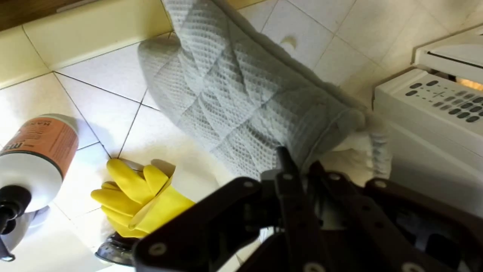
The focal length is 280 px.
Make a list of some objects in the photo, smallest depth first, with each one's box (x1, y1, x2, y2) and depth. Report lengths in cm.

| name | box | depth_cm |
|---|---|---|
| white appliance | [374, 69, 483, 217] | 36.7 |
| white appliance | [414, 26, 483, 83] | 38.2 |
| yellow rubber glove | [91, 159, 194, 238] | 42.4 |

